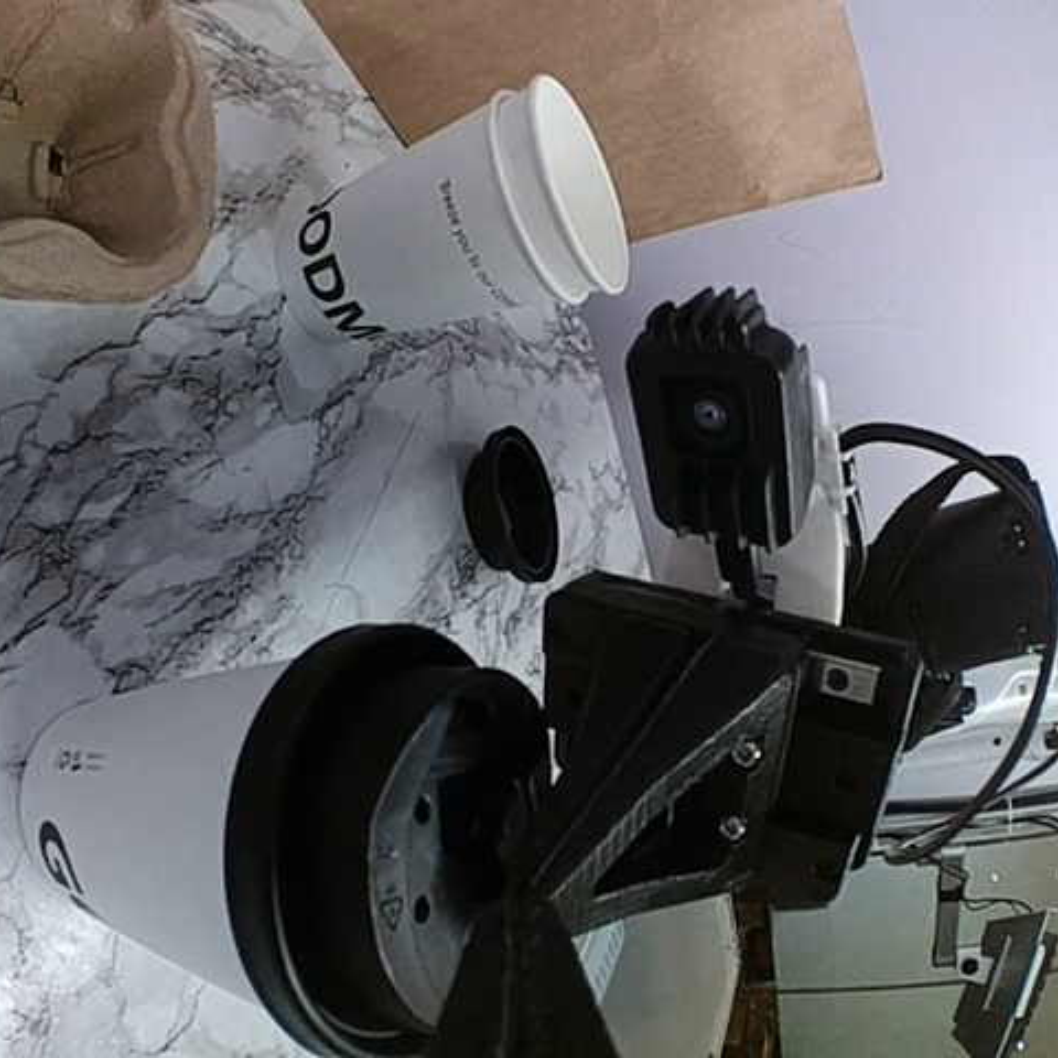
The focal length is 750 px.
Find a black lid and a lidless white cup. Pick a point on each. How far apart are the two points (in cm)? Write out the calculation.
Black lid: at (512, 516), depth ~ 43.4 cm
Lidless white cup: at (492, 219), depth ~ 23.5 cm
Gap across the image ~ 9.4 cm
Depth gap = 43.4 - 23.5 = 19.9 cm
Straight-line distance = sqrt(gap across the image**2 + depth gap**2) = sqrt(9.4**2 + 19.9**2) = 22.0 cm
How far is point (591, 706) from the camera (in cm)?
15.7
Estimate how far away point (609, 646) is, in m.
0.171
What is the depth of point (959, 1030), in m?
0.703
